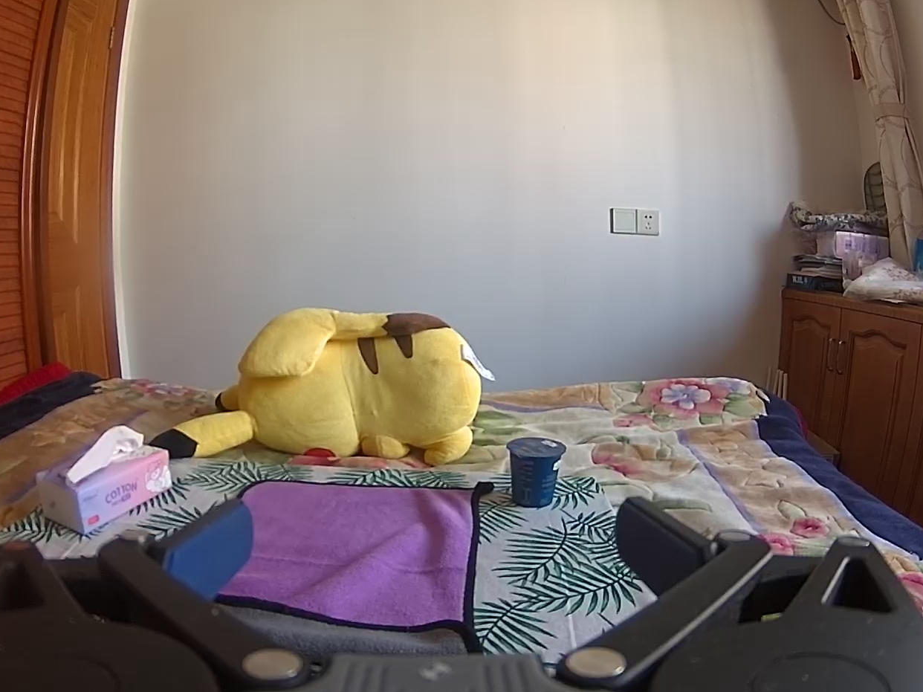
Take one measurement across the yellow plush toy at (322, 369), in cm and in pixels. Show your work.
Physical size ≈ 20.8 cm
Edges: (320, 447), (324, 309)
Size in pixels = √((324 − 320)² + (447 − 309)²) = 138 px
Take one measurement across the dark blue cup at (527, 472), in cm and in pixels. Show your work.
Physical size ≈ 5.1 cm
Edges: (510, 472), (557, 472)
Size in pixels = 557 − 510 = 47 px
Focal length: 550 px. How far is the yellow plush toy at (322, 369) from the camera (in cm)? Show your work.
Distance from the camera = focal length × physical size / size in pixels = 550 × 20.8 / 138 = 82.9 cm
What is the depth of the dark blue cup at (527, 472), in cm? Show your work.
Distance from the camera = focal length × physical size / size in pixels = 550 × 5.1 / 47 = 59.7 cm
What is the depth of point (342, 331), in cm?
81.6
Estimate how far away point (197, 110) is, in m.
1.69
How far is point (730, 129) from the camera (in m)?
1.54
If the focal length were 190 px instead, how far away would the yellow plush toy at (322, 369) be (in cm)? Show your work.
Distance from the camera = focal length × physical size / size in pixels = 190 × 20.8 / 138 = 28.6 cm
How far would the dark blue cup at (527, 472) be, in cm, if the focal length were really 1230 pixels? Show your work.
Distance from the camera = focal length × physical size / size in pixels = 1230 × 5.1 / 47 = 133.5 cm
